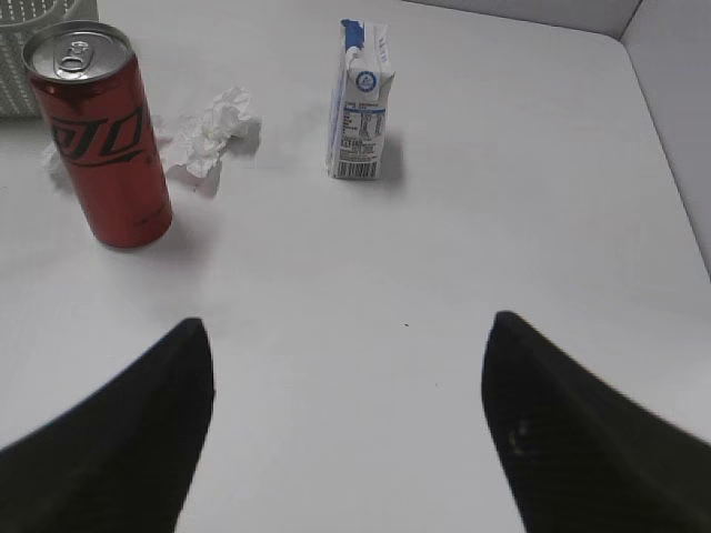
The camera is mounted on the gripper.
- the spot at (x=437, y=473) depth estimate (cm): 31.0
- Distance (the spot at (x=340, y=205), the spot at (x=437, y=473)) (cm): 20.8
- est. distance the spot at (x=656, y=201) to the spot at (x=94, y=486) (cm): 50.7
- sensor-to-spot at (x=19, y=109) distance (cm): 42.0
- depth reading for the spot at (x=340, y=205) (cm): 42.8
